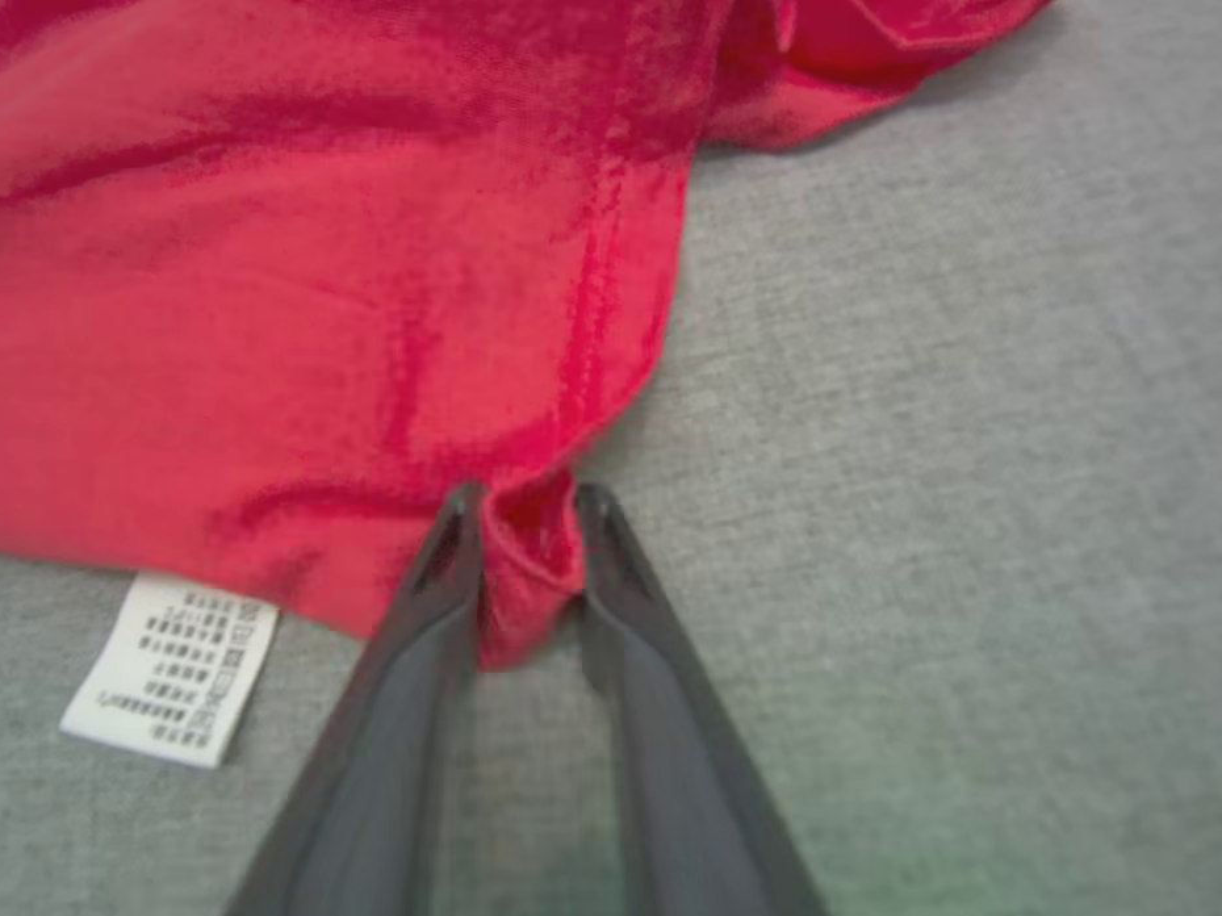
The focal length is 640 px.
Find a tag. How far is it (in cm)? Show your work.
Location: (170, 669)
Endpoints: (141, 753), (198, 585)
Apparent size = √((198 - 141)² + (753 - 585)²) = 177 px
Real size ≈ 2.4 cm
Distance = focal length · real size / apparent size = 640 · 2.4 / 177 = 8.7 cm
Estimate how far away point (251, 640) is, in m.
0.091
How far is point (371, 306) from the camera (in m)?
0.107
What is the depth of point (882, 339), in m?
0.097
